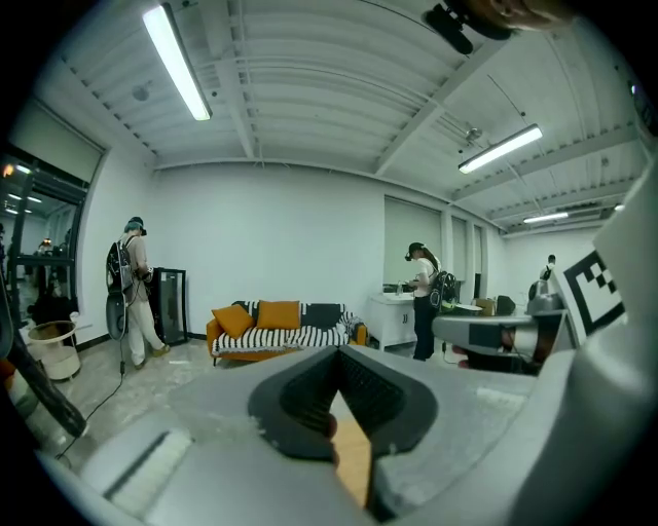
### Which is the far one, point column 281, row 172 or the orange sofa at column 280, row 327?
point column 281, row 172

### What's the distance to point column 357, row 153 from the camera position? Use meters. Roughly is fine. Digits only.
1.9

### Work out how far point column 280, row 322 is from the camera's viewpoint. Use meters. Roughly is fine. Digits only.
1.7

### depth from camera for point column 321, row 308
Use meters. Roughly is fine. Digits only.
2.0

